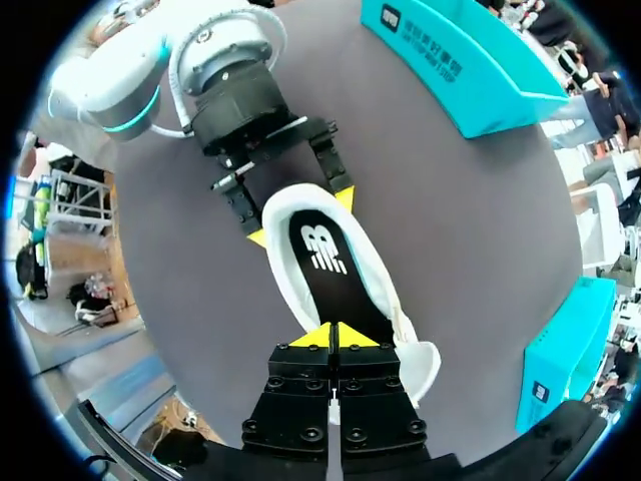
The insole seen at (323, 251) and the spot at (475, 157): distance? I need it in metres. About 0.276 metres.
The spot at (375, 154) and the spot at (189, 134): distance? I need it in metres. About 0.303 metres.
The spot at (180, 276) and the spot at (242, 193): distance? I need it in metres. About 0.182 metres.
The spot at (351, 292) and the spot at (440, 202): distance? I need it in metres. About 0.169 metres.
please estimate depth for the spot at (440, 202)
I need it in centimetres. About 25.5 centimetres.
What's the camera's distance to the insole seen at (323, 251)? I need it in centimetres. About 21.2 centimetres.
